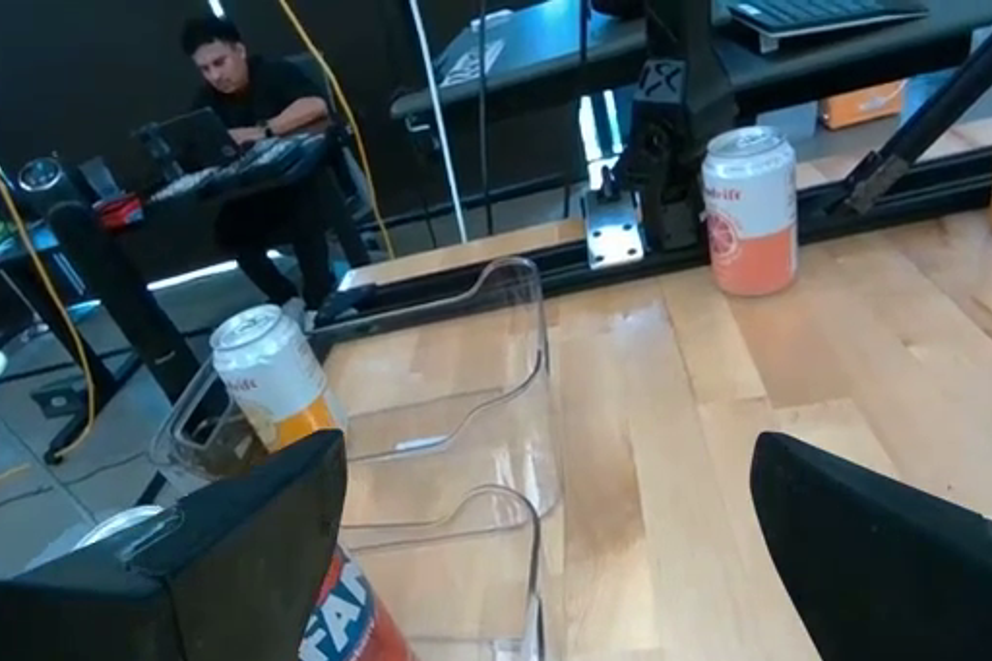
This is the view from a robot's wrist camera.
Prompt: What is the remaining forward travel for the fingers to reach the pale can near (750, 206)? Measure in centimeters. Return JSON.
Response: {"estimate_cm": 38.0}

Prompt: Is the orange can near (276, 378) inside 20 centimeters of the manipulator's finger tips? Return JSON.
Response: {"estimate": false}

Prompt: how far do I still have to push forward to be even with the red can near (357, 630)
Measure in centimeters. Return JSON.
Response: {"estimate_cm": 12.1}

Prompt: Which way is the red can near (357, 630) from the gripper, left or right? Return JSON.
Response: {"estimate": "left"}

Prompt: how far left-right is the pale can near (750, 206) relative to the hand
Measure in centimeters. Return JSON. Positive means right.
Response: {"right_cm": 19.6}

